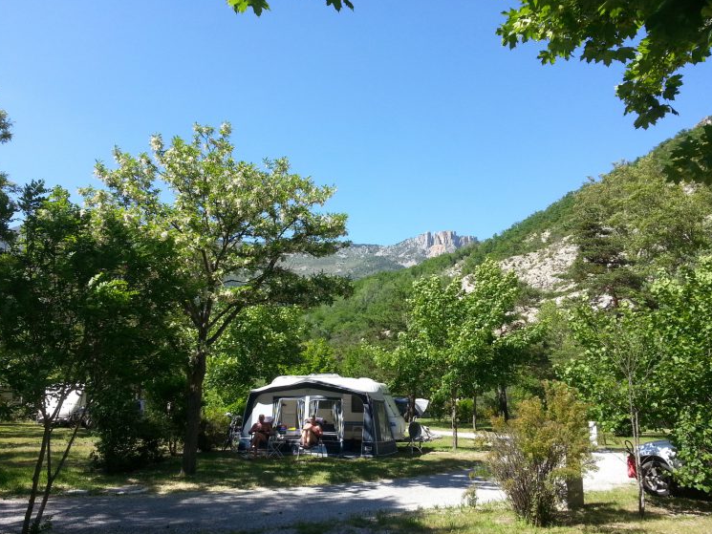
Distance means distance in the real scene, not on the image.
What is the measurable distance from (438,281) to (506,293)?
110 inches

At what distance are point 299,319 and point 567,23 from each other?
24503mm

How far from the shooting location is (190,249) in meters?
11.5

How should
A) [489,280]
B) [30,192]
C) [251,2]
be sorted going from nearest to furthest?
1. [251,2]
2. [30,192]
3. [489,280]

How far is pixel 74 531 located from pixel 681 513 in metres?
9.50

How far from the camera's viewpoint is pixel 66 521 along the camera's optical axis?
764cm

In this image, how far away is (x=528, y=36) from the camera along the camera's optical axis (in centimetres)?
448

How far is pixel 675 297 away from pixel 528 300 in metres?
36.0

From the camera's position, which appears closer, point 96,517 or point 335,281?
point 96,517

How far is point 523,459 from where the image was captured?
7297mm

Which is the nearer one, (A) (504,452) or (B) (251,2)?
(B) (251,2)

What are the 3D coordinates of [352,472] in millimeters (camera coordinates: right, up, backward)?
(-104, -5475, -13007)

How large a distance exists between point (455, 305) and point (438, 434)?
32.6ft

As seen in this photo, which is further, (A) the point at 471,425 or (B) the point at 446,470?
(A) the point at 471,425

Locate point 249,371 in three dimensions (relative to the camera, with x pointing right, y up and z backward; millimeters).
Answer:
(-4999, -4906, -22976)

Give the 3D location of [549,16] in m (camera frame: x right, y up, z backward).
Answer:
(1.62, 2.10, -4.12)

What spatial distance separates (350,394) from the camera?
55.1 feet

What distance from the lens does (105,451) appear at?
12204 mm

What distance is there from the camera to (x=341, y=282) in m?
13.5

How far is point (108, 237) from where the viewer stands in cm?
717

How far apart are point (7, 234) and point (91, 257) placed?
196cm

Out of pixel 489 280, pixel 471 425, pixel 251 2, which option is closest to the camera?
pixel 251 2

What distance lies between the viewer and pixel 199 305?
1302cm
